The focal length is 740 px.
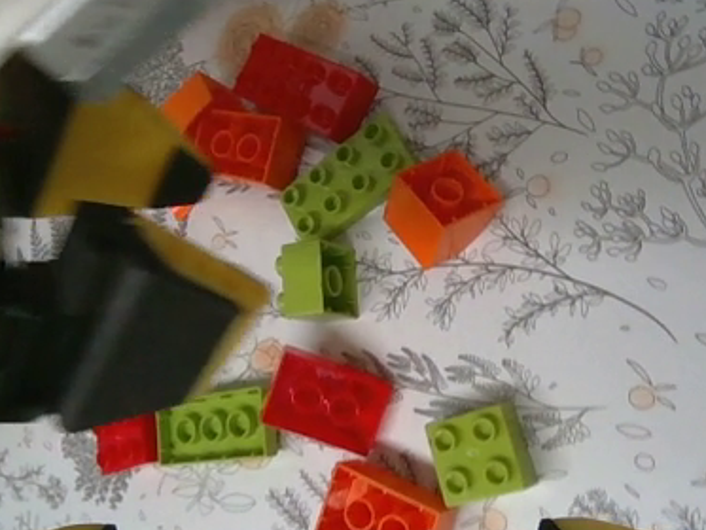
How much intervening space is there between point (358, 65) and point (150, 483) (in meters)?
0.231

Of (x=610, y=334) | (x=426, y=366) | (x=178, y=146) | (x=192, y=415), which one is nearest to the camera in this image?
(x=178, y=146)

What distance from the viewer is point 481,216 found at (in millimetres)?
295

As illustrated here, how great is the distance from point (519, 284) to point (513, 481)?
3.00 inches

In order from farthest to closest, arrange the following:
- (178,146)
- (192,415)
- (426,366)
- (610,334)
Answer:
(192,415), (426,366), (610,334), (178,146)

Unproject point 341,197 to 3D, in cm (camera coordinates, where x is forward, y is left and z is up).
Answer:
(32.9, 0.5, 3.0)

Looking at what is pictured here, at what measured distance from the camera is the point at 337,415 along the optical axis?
12.11 inches

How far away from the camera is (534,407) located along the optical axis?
287 millimetres

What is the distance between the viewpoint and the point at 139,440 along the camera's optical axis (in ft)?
1.160

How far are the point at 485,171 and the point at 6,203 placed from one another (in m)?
0.198

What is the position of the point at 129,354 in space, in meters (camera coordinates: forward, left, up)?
(0.183, 0.056, -0.023)

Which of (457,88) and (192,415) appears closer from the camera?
(457,88)

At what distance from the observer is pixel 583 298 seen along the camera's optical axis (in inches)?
11.19

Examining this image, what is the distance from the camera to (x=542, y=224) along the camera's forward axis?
29.6cm

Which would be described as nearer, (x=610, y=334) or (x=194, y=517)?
(x=610, y=334)

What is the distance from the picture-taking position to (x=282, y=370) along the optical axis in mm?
304

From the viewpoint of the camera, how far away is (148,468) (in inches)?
14.66

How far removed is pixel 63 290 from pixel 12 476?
0.992 feet

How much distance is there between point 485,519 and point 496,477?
0.028m

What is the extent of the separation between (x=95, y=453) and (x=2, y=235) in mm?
263

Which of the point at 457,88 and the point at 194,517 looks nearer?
the point at 457,88

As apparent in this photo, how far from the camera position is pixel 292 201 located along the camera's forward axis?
0.341m

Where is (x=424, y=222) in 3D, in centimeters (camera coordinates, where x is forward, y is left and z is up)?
(28.9, -2.8, 1.6)
